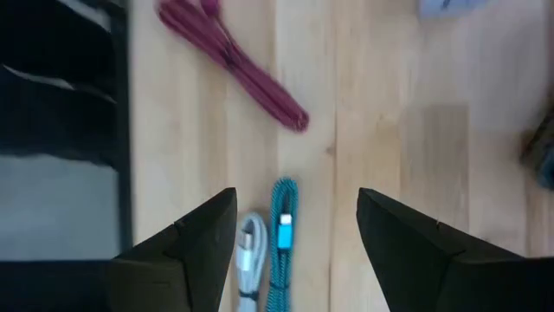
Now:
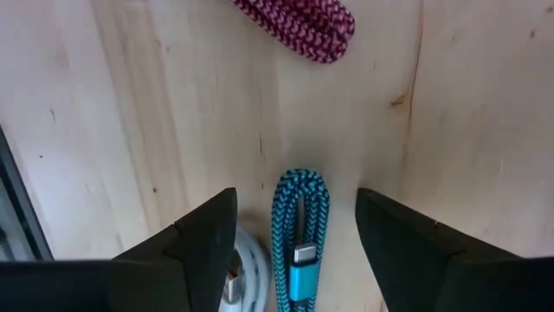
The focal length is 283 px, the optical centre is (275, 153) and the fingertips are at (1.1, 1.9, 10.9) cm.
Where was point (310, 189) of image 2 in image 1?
[290, 187]
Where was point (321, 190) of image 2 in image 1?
[295, 187]
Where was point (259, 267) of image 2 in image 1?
[262, 229]
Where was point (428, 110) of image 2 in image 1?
[343, 155]
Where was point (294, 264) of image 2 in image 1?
[281, 225]
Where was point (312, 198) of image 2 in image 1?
[291, 191]
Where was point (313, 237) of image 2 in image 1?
[291, 211]
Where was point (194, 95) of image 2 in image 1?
[238, 146]
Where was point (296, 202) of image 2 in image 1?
[284, 195]
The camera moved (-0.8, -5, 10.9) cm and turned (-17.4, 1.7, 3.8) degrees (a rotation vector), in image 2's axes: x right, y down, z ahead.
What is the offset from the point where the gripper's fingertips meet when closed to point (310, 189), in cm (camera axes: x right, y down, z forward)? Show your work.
In image 1: (290, 187)
Lens distortion: small
Without the rotation = (290, 187) rotated by (17.4, -1.7, -3.8) degrees = (281, 100)
Parallax in y = 100 - 189 = -89 px
Pixels from centre = 100 - 153 = -53 px
Depth = (focal length * move down - pixels from centre * move ahead) / parallax = (283 * (-5) - (-53) * 10.9) / (-89) = (-1415 - (-577.7)) / (-89) = -837.3 / (-89) = 9.4 cm
Right of the camera = (x - centre x) * depth / focal length = (310 - 275) * 9.4 / 283 = 1.2 cm
Down from the camera = (y - centre y) * depth / focal length = (189 - 153) * 9.4 / 283 = 1.2 cm
From the fingertips = (right, down, depth) - fingertips = (1.2, 1.2, 9.4) - (1.1, 1.9, 10.9) = (0.1, -0.7, -1.5) cm
Would the fingertips close on that exact spot? maybe
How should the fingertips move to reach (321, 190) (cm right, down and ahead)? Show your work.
In image 1: (295, 187)
Lens distortion: small
Without the rotation = (295, 187) rotated by (17.4, -1.7, -3.8) degrees = (286, 99)
Parallax in y = 99 - 190 = -91 px
Pixels from centre = 99 - 153 = -54 px
Depth = (focal length * move down - pixels from centre * move ahead) / parallax = (283 * (-5) - (-54) * 10.9) / (-91) = (-1415 - (-588.6)) / (-91) = -826.4 / (-91) = 9.1 cm
Right of the camera = (x - centre x) * depth / focal length = (321 - 275) * 9.1 / 283 = 1.5 cm
Down from the camera = (y - centre y) * depth / focal length = (190 - 153) * 9.1 / 283 = 1.2 cm
From the fingertips = (right, down, depth) - fingertips = (1.5, 1.2, 9.1) - (1.1, 1.9, 10.9) = (0.4, -0.7, -1.8) cm
Would the fingertips close on that exact spot? maybe
